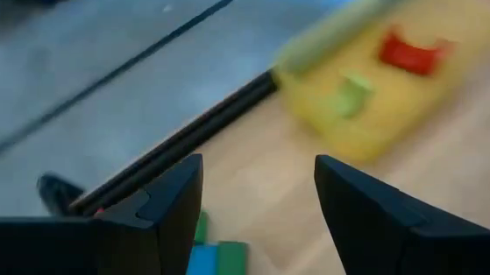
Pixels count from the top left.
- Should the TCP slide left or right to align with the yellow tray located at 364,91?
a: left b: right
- b: right
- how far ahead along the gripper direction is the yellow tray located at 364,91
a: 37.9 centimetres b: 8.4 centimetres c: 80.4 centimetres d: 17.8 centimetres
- d: 17.8 centimetres
